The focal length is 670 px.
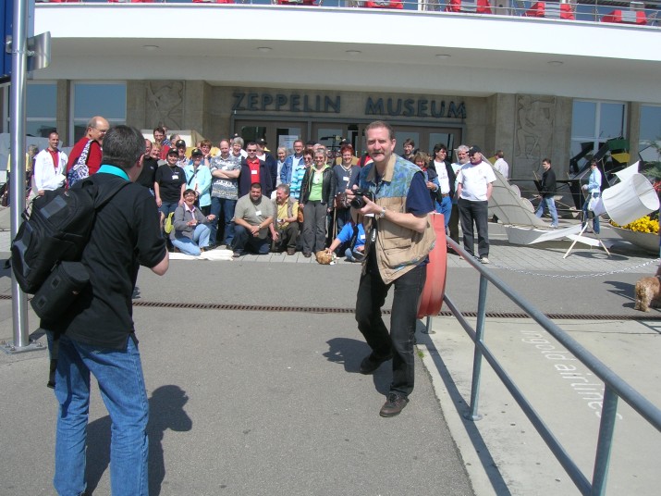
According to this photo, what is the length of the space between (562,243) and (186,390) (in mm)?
9555

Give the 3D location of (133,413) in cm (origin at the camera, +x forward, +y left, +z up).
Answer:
(303, 89, -75)

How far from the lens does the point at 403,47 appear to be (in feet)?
52.0

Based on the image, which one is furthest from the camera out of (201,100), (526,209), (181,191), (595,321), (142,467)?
(201,100)

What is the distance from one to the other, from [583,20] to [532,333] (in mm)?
12336

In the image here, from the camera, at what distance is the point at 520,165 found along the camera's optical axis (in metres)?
18.3

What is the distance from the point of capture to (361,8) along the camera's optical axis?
15.4 metres

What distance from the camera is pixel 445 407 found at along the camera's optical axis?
4.59m

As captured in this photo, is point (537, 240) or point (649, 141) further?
point (649, 141)

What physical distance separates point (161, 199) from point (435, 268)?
6.89 meters

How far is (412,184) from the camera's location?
439 centimetres

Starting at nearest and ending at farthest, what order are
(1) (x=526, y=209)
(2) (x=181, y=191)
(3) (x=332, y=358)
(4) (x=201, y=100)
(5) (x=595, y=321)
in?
1. (3) (x=332, y=358)
2. (5) (x=595, y=321)
3. (2) (x=181, y=191)
4. (1) (x=526, y=209)
5. (4) (x=201, y=100)

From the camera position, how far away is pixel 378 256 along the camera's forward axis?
4.43 m

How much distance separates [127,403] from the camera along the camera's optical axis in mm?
3021

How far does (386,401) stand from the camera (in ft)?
14.9

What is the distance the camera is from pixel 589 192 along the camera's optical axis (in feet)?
47.8

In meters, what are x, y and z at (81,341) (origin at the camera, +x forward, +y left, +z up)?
(2.95, 1.10, -0.41)

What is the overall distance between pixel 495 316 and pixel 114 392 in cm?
505

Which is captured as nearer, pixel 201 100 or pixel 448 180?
pixel 448 180

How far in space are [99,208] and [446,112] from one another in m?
16.6

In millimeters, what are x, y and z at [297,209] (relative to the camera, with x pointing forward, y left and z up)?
(11164, 556, 640)

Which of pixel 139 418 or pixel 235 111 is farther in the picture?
pixel 235 111

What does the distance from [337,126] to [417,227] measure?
14487mm
